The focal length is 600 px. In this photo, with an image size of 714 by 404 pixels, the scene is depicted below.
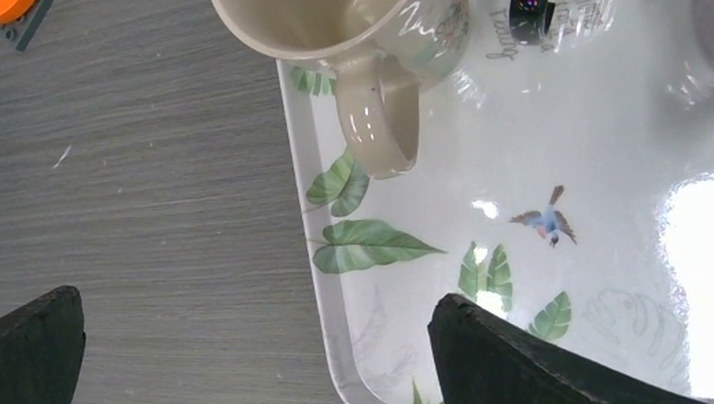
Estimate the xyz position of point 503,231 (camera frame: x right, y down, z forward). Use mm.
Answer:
(77, 16, 335)

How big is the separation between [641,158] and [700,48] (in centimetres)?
5.6

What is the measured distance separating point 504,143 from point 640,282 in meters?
0.096

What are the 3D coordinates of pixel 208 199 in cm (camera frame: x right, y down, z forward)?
(-10.1, -0.1, 39.2)

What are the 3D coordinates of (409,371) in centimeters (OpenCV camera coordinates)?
(3.0, 9.9, 34.8)

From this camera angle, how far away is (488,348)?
4.52 inches

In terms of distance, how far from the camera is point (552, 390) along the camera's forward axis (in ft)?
0.297

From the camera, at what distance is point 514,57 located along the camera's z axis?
0.335 m

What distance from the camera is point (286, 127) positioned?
37.8 centimetres

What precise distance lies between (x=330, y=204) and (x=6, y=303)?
0.291m

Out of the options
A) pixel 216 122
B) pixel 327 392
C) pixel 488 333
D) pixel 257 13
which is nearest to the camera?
pixel 488 333

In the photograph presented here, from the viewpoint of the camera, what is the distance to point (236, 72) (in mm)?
388

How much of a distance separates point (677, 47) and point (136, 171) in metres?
0.328

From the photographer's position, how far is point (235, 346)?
385 mm

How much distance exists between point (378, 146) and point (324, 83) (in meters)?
0.146

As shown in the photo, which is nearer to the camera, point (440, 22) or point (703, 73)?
point (440, 22)

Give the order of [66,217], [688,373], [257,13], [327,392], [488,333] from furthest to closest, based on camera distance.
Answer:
[66,217] > [327,392] > [688,373] > [257,13] > [488,333]

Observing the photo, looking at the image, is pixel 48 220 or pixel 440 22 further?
pixel 48 220

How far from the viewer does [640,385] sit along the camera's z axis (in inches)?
3.66

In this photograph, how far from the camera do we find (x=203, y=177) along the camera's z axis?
39.3 centimetres

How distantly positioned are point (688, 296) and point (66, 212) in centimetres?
39.9

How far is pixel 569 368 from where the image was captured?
0.323ft

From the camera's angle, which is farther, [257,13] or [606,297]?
[606,297]
